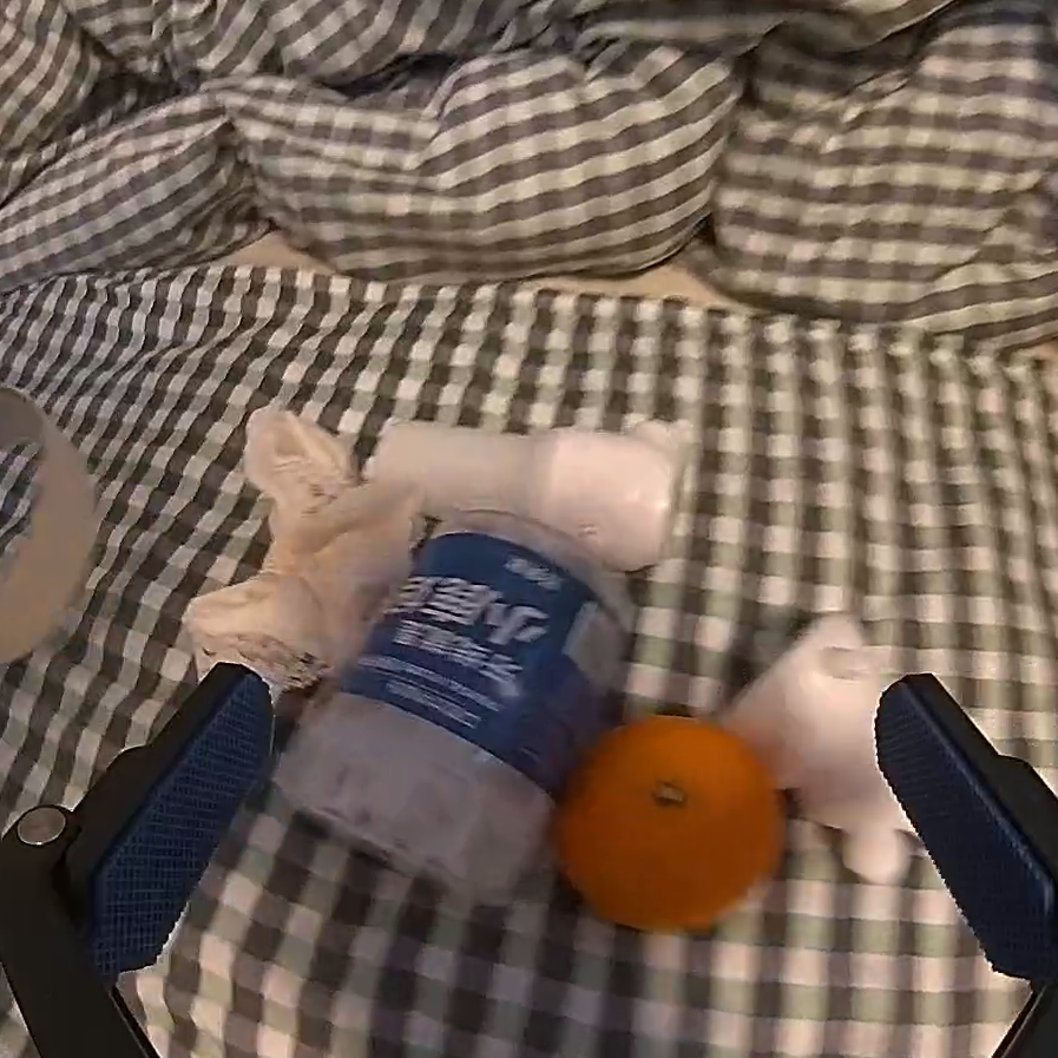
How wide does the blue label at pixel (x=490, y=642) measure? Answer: Approx. 5.6 centimetres.
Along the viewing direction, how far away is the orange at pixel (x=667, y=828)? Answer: Approx. 14.8 centimetres.
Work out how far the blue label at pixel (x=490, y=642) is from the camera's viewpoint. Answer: Approx. 15.9 centimetres.
